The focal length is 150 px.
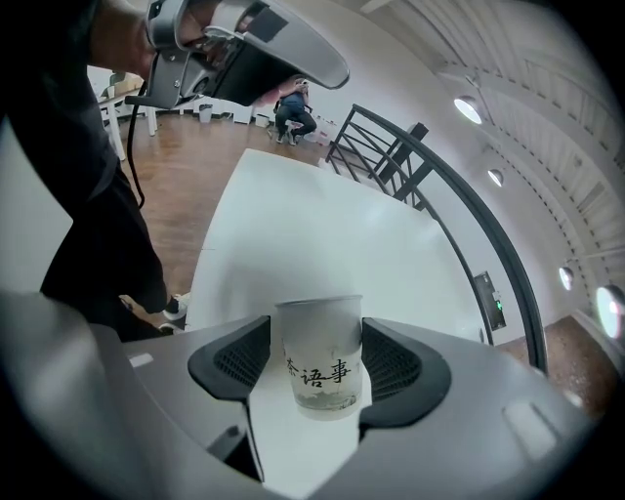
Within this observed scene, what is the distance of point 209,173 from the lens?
1.323 meters

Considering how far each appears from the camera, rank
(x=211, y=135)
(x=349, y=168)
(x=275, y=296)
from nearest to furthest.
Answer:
(x=275, y=296), (x=349, y=168), (x=211, y=135)

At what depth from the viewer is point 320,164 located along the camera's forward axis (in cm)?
203.9

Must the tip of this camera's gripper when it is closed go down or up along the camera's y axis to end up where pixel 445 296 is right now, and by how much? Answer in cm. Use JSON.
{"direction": "down", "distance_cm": 7.2}

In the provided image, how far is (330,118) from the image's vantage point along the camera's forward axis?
2.492 m

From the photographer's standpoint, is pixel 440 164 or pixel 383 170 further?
pixel 383 170

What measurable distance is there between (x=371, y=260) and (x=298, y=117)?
272.2cm

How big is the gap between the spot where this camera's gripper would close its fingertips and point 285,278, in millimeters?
67

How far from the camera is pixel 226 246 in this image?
0.511 feet

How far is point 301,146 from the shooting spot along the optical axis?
249.7 centimetres

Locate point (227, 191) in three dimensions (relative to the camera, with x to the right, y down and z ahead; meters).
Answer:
(-0.130, -0.083, 0.195)

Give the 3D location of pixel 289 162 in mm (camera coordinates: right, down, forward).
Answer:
(-54, -188, 300)

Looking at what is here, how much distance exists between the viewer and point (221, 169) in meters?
1.424

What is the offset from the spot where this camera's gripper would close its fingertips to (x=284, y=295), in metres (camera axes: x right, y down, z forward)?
(-0.025, 0.000, 0.049)

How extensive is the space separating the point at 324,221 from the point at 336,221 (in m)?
0.025

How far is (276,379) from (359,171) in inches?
108.85

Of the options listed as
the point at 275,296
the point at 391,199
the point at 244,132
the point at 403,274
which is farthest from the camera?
the point at 244,132

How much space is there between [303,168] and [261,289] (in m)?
0.275

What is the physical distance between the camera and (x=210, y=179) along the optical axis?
4.225 ft

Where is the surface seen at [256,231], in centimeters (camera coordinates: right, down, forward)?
(-7.4, -1.9, 18.2)

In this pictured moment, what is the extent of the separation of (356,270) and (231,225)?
0.609 feet

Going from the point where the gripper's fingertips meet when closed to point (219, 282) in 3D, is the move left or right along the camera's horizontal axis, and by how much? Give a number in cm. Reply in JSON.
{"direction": "left", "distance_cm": 8.9}

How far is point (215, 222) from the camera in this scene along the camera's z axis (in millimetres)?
165

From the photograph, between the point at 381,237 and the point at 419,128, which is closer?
the point at 381,237

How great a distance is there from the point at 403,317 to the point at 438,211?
222.75 inches

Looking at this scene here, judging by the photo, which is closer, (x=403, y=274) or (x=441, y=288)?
(x=403, y=274)

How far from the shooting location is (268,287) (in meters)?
0.153
